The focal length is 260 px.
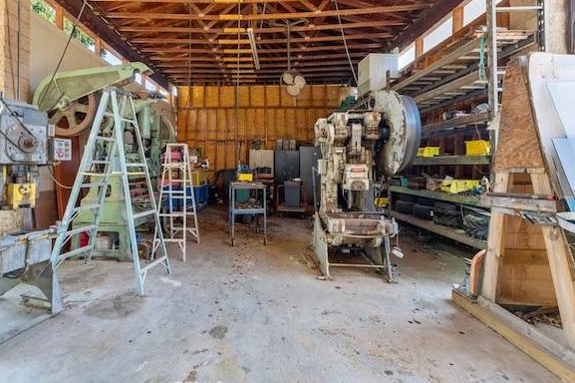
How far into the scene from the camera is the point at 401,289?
9.72 ft

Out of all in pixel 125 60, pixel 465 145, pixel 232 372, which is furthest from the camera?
pixel 125 60

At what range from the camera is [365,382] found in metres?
1.64

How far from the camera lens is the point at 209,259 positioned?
380cm

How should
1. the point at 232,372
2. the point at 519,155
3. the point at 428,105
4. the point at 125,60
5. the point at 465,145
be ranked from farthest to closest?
the point at 125,60 > the point at 428,105 > the point at 465,145 > the point at 519,155 > the point at 232,372

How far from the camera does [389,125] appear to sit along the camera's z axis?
3.15m

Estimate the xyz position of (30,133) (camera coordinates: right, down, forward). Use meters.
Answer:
(-2.12, -0.48, 2.05)

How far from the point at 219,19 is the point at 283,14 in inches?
54.4

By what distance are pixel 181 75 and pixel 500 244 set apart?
34.0 feet

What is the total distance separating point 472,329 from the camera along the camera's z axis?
222 cm

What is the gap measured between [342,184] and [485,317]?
1.90 meters

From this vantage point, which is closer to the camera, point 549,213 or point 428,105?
point 549,213

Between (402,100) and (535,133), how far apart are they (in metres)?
1.29

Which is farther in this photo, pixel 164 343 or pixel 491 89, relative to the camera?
pixel 491 89

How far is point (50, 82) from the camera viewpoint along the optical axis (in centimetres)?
344

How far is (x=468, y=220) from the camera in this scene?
3.60m

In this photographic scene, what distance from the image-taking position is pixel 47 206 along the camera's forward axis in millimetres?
3971

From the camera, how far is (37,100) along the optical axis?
3452 mm

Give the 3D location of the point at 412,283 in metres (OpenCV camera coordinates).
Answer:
(1.46, 1.08, 3.12)

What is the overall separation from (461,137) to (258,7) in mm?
4960

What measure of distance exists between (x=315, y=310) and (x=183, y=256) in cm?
214

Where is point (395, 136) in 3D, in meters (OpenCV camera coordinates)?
(1.24, -0.64, 3.01)
